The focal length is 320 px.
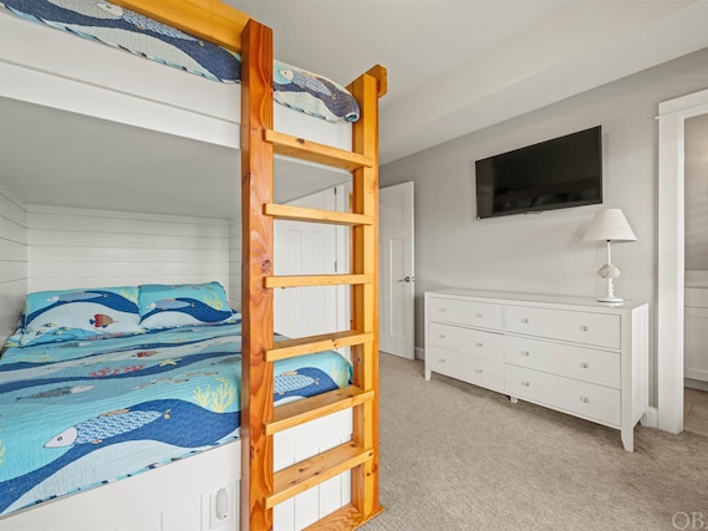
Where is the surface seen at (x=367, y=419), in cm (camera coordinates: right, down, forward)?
(6, 66, 138)

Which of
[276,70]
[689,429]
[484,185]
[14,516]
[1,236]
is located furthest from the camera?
[484,185]

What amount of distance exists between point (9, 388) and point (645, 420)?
11.3 ft

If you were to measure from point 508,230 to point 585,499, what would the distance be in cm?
206

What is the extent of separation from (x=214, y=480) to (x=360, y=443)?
60cm

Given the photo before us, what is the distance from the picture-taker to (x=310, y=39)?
226 centimetres

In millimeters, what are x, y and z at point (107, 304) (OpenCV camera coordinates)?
(-1655, 260, 2117)

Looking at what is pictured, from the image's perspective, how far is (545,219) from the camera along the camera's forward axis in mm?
2779

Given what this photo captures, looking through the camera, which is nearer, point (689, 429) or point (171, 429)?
point (171, 429)

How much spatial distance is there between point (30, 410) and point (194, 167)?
1068 millimetres

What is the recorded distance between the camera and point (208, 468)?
1.04 metres

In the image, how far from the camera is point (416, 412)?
7.89 ft

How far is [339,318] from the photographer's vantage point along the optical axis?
3.72m

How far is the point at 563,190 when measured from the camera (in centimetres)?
261

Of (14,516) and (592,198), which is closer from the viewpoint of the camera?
(14,516)

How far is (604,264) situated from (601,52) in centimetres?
139

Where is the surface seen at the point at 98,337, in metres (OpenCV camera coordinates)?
(-1.58, 0.45, 1.95)

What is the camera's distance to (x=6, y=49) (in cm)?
75

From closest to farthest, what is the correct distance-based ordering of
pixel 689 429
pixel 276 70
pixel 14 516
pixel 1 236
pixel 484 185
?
1. pixel 14 516
2. pixel 276 70
3. pixel 1 236
4. pixel 689 429
5. pixel 484 185

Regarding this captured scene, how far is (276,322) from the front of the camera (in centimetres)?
331

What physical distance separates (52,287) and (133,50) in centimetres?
242

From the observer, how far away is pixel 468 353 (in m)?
2.76

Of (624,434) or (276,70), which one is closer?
(276,70)
